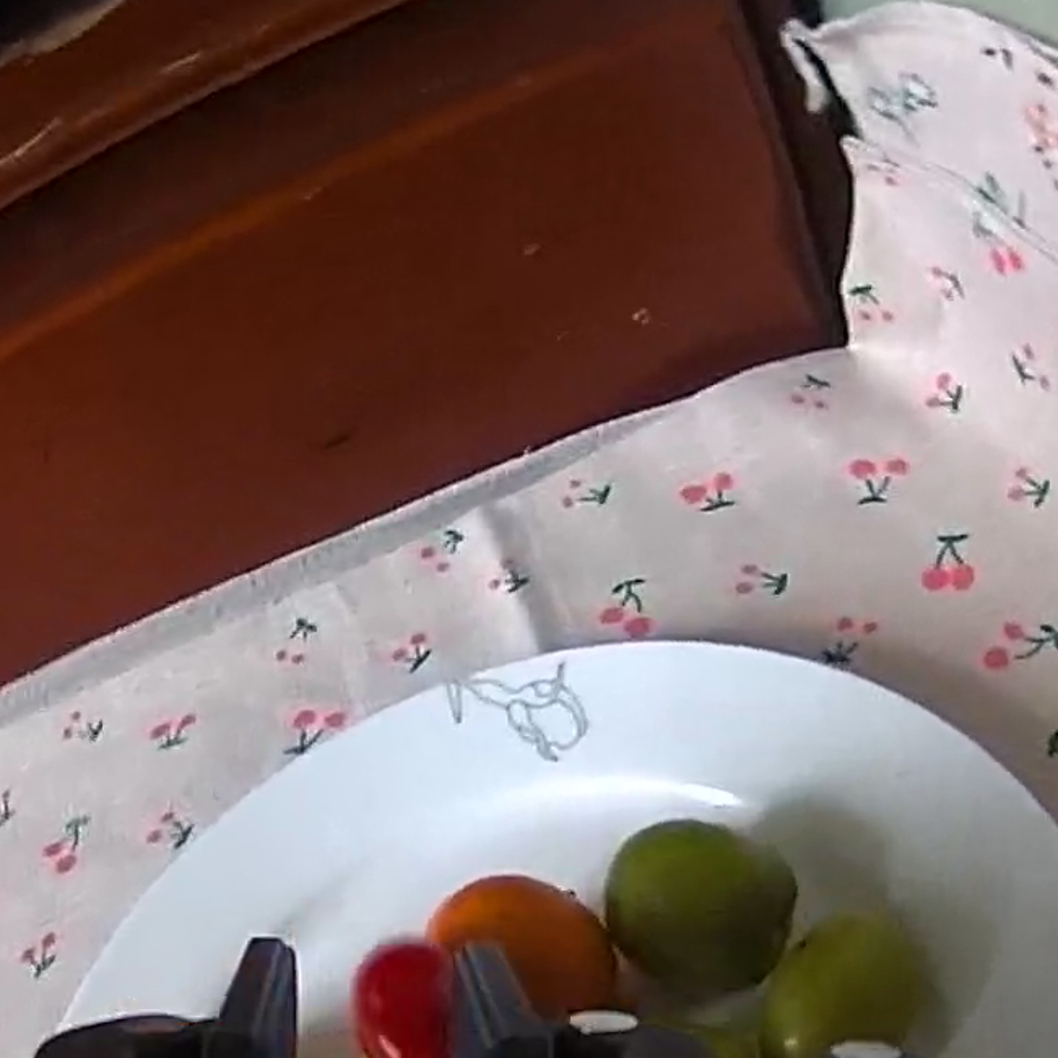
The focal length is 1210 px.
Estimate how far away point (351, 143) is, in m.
0.26
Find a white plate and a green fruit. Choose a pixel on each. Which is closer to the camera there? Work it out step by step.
White plate: at (524, 769), depth: about 24.6 cm
Green fruit: at (696, 909), depth: about 18.6 cm
Compare the depths: 18.6 < 24.6
Answer: green fruit
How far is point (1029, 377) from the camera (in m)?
0.24
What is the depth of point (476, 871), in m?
0.24
